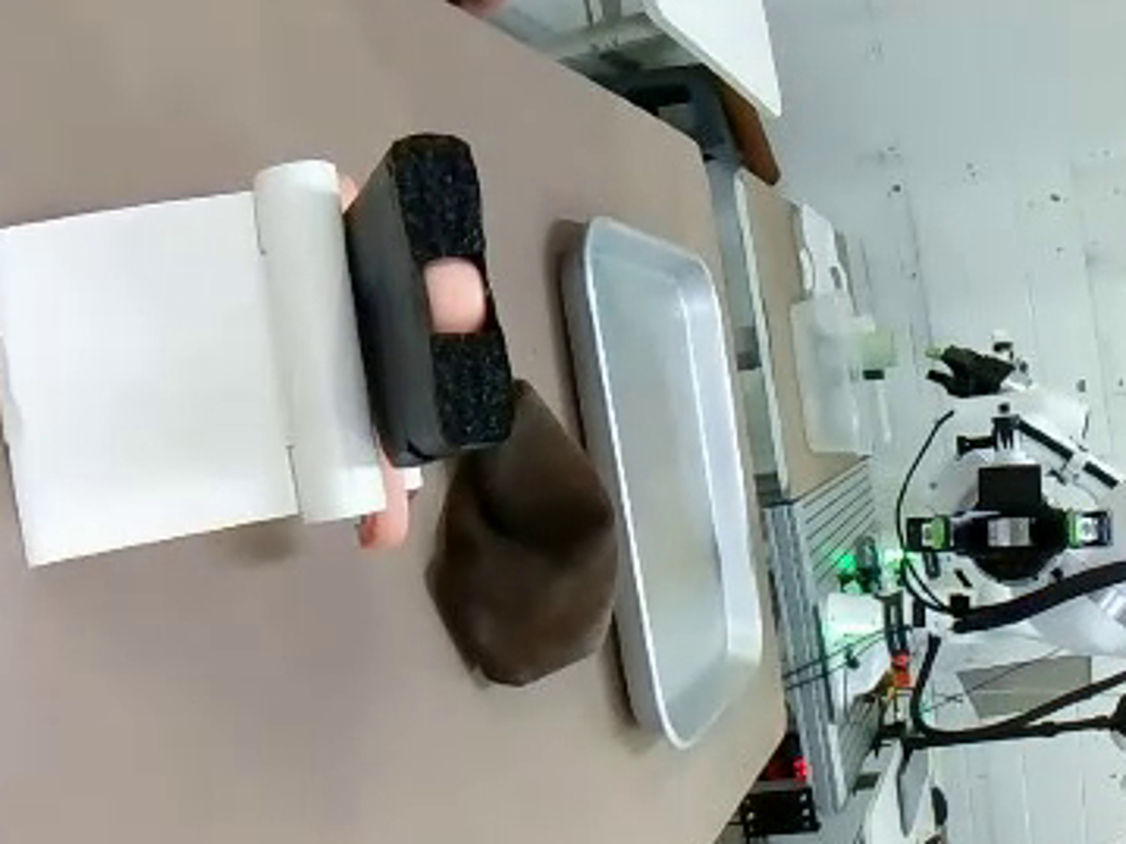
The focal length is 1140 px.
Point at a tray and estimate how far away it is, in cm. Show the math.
Pixel: (644, 312)
Edges: (633, 231), (704, 731)
Apparent size = sqrt((704 - 633)**2 + (731 - 231)**2) = 505 px
Actual size ~ 36.4 cm
Distance from the camera = focal length * actual size / apparent size = 1140 * 36.4 / 505 = 82.2 cm
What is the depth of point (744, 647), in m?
0.97
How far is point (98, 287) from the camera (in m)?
0.31
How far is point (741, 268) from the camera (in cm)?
197.5
